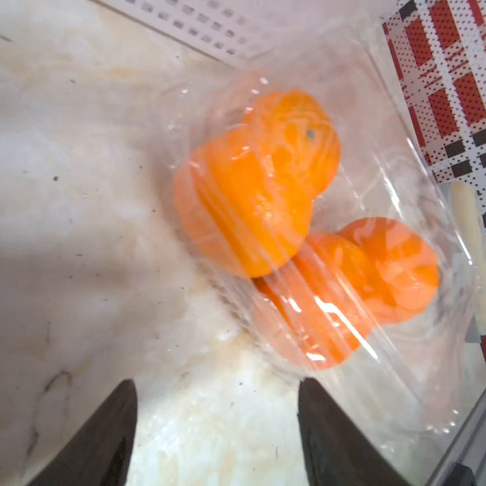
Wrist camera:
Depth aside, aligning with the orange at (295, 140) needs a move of 40 mm to the right and 68 mm up.
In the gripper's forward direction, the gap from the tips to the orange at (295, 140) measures 83 mm.
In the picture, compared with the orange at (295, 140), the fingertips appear lower.
